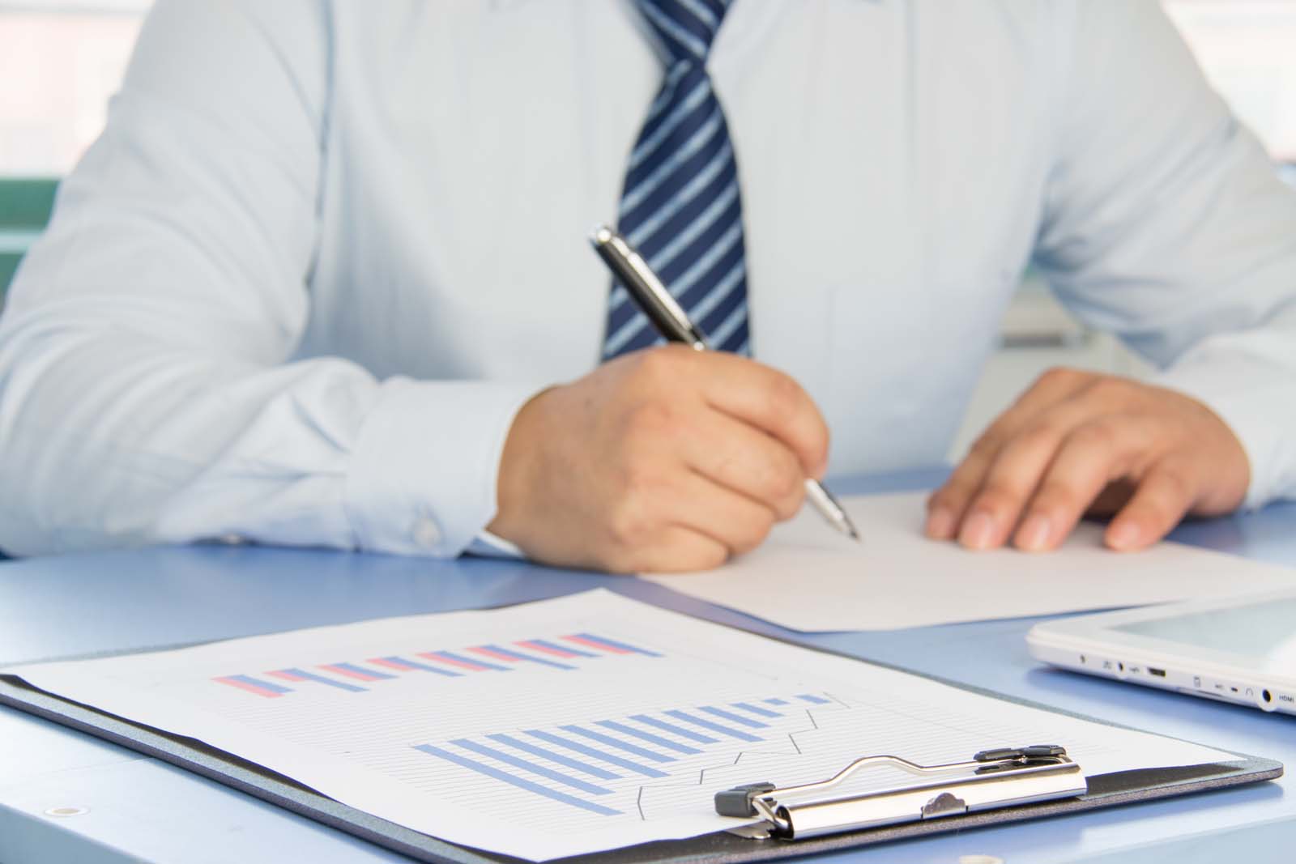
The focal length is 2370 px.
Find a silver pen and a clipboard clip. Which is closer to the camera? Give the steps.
Silver pen: pixel (686, 334), depth ~ 91.4 cm
Clipboard clip: pixel (913, 799), depth ~ 58.8 cm
Comparison: 58.8 < 91.4
Closer: clipboard clip
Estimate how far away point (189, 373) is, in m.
0.95
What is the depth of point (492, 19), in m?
1.12
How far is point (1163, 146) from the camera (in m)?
1.25
